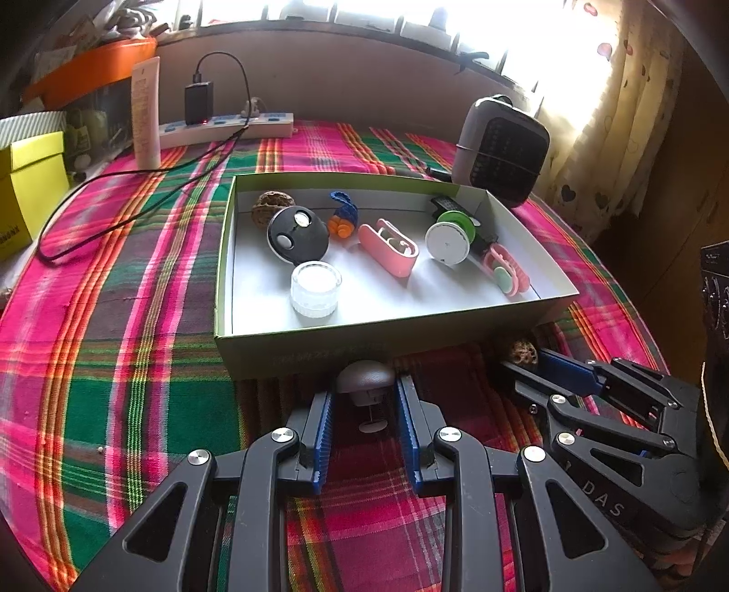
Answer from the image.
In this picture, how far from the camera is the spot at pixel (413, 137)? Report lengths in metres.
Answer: 0.481 metres.
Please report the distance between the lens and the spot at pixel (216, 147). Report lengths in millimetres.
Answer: 280 millimetres.
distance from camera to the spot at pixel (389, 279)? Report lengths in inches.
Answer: 7.2 inches.
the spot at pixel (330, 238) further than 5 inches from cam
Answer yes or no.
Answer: Yes.
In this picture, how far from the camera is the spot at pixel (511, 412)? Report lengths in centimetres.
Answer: 13.9 centimetres.
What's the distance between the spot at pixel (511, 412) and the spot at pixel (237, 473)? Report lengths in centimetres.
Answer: 14.3 centimetres.
